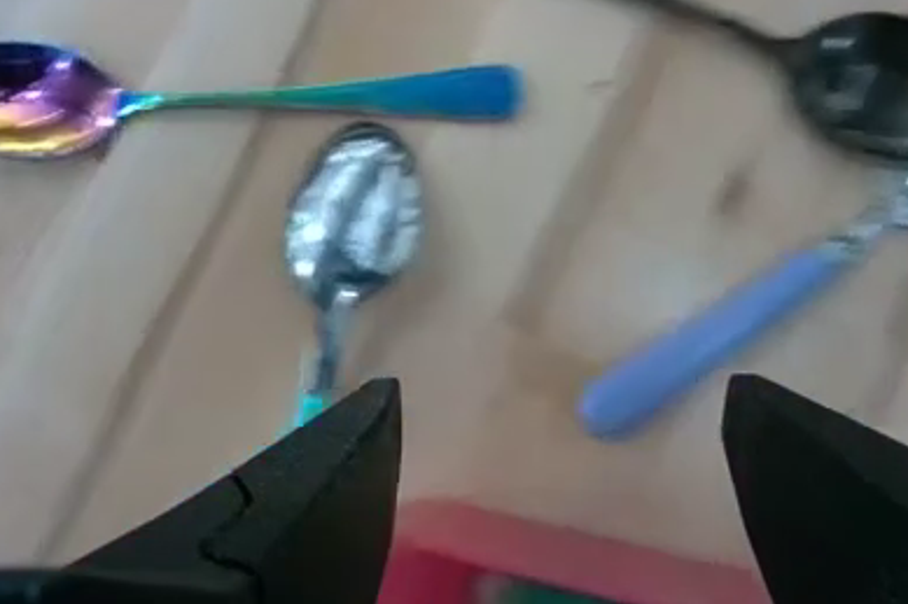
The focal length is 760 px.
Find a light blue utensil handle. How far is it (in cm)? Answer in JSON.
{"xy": [668, 364], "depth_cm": 22.8}
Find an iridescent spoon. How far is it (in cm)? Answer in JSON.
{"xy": [15, 96], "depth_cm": 22.0}
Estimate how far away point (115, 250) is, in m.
0.234
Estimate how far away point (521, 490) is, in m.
0.233
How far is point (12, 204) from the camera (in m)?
0.234
